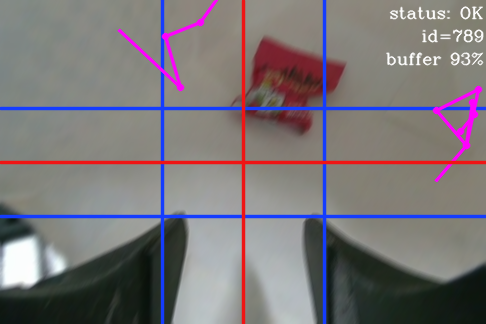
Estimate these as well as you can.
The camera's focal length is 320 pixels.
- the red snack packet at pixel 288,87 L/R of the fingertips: Right.
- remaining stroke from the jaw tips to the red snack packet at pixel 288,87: 19 centimeters.
